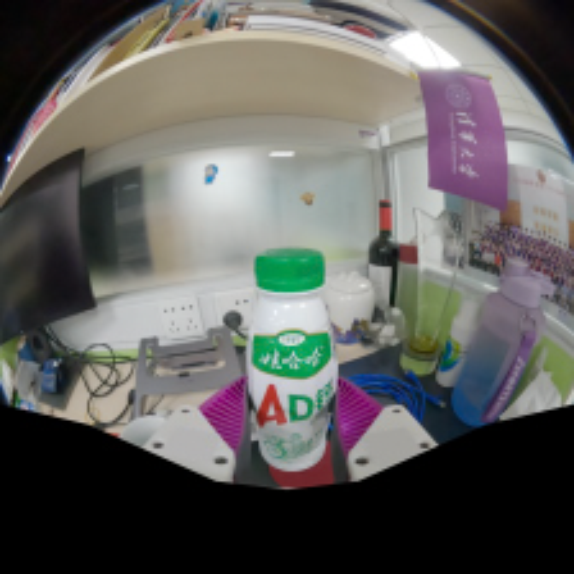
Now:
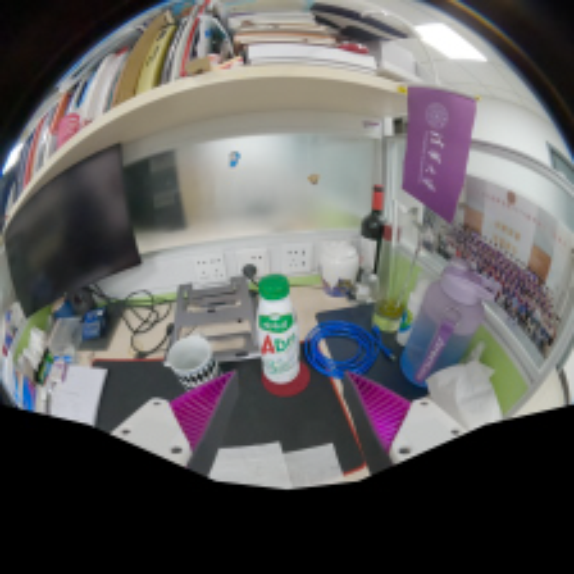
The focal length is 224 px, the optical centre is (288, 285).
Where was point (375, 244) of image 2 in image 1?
[389, 271]
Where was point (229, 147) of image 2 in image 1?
[206, 160]
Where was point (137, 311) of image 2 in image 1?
[96, 368]
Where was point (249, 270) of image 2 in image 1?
[233, 319]
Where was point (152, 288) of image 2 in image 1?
[112, 341]
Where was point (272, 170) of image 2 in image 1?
[258, 188]
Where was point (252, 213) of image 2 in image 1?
[233, 245]
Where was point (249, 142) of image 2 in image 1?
[230, 155]
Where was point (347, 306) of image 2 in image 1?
[366, 353]
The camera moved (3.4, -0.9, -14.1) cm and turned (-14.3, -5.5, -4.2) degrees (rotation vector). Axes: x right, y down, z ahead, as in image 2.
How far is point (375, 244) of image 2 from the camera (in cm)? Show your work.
In image 1: (389, 271)
Lens distortion: too large to triangulate
Depth by eye ≈ 53.3 cm
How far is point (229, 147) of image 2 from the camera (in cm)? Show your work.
In image 1: (206, 160)
Lens distortion: too large to triangulate
Depth by eye ≈ 44.9 cm
